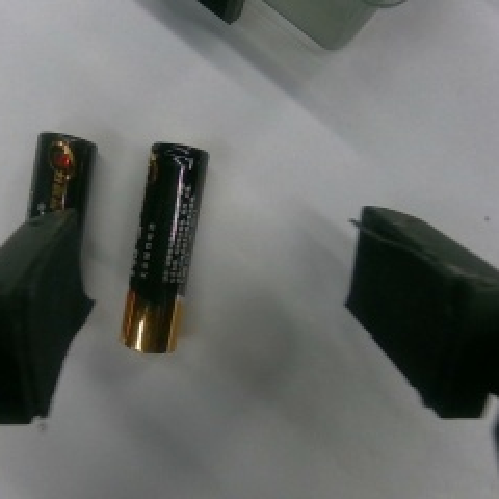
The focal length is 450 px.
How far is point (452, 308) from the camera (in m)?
0.070
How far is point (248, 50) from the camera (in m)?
0.111
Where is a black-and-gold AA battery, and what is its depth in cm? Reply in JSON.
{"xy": [177, 161], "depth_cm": 10.1}
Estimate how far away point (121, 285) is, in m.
0.116
